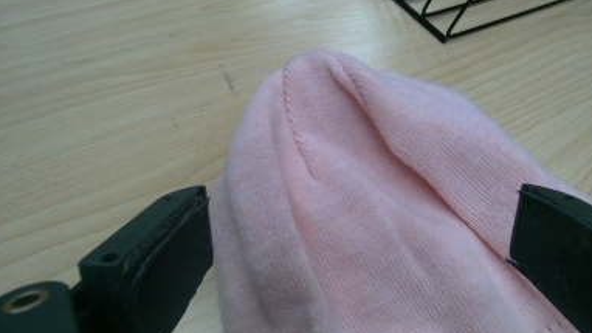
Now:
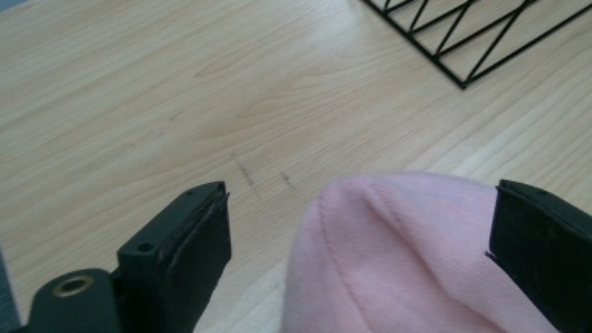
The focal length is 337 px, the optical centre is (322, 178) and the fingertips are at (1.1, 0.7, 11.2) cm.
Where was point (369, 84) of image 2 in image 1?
[358, 30]
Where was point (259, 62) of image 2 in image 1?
[261, 5]
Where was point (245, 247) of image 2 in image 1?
[214, 133]
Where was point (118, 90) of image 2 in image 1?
[130, 11]
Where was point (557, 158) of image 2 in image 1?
[525, 101]
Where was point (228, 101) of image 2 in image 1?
[226, 28]
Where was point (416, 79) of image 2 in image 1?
[401, 31]
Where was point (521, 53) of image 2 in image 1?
[502, 23]
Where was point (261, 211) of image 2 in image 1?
[235, 108]
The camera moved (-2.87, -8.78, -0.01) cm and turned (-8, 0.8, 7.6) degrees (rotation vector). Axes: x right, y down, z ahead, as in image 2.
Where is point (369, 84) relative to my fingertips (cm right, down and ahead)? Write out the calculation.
Match in image 1: (358, 30)
Lens distortion: small
Corrected for the turn = (358, 30) rotated by (8, -0.8, -7.6) degrees = (331, -33)
Shift in y = -33 - 84 = -117 px
Pixels from centre = -33 - 178 = -211 px
Depth = (focal length · move down - pixels from centre · move ahead) / shift = (337 · (-8.78) - (-211) · (-0.01)) / (-117) = (-2958.86 - 2.11) / (-117) = -2960.97 / (-117) = 25.3 cm
Right of the camera = (x - centre x) · depth / focal length = (369 - 322) · 25.3 / 337 = 3.5 cm
Down from the camera = (y - centre y) · depth / focal length = (84 - 178) · 25.3 / 337 = -7.1 cm
From the fingertips = (right, down, depth) - fingertips = (3.5, -7.1, 25.3) - (1.1, 0.7, 11.2) = (2.4, -7.8, 14.1) cm
Is that point where the fingertips would close? no
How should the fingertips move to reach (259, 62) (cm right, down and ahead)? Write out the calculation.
Match in image 1: (261, 5)
Lens distortion: small
Corrected for the turn = (261, 5) rotated by (8, -0.8, -7.6) degrees = (223, -49)
Shift in y = -49 - 62 = -111 px
Pixels from centre = -49 - 178 = -227 px
Depth = (focal length · move down - pixels from centre · move ahead) / shift = (337 · (-8.78) - (-227) · (-0.01)) / (-111) = (-2958.86 - 2.27) / (-111) = -2961.13 / (-111) = 26.7 cm
Right of the camera = (x - centre x) · depth / focal length = (259 - 322) · 26.7 / 337 = -5.0 cm
Down from the camera = (y - centre y) · depth / focal length = (62 - 178) · 26.7 / 337 = -9.2 cm
From the fingertips = (right, down, depth) - fingertips = (-5.0, -9.2, 26.7) - (1.1, 0.7, 11.2) = (-6.1, -9.9, 15.5) cm
Is that point where the fingertips would close? no
